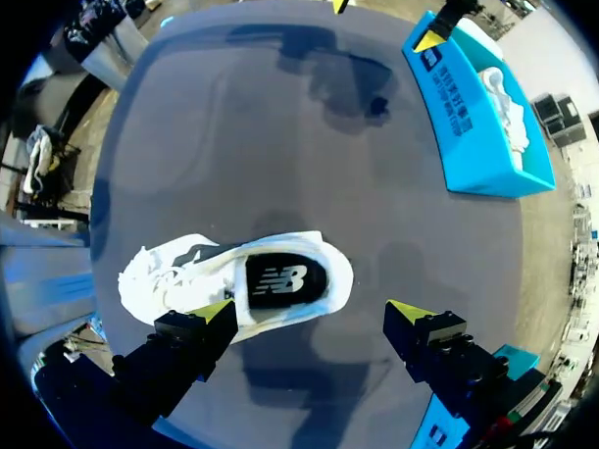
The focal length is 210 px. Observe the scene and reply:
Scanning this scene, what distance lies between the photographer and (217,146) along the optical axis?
259 mm

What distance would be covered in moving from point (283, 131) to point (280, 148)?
2.7 centimetres

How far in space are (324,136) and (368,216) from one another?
0.415ft

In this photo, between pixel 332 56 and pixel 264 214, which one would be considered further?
pixel 332 56

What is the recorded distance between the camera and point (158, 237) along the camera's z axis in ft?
0.794

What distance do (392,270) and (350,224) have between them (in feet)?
0.296

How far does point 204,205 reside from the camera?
251 mm

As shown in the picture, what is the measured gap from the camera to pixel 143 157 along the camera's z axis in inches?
9.79

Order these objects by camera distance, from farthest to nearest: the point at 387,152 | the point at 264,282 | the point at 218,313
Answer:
1. the point at 387,152
2. the point at 264,282
3. the point at 218,313

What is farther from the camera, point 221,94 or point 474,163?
point 221,94

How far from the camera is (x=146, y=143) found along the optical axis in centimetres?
25.1

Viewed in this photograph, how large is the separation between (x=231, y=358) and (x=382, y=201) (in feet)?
1.014

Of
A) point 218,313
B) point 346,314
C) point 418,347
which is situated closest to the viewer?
point 418,347

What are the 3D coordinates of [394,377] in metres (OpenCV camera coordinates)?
(0.156, 0.259, 0.249)

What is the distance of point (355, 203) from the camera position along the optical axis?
0.874ft

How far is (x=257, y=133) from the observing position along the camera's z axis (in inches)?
10.43

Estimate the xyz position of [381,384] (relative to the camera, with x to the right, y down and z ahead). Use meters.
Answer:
(0.133, 0.267, 0.246)

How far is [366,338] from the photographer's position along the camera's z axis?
0.826 ft

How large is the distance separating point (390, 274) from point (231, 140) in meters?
0.289

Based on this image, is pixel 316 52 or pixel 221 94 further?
pixel 316 52

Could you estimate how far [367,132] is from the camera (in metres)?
0.278

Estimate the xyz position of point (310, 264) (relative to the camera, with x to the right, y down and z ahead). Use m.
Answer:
(0.011, 0.042, 0.215)

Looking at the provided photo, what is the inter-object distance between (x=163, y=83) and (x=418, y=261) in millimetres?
548
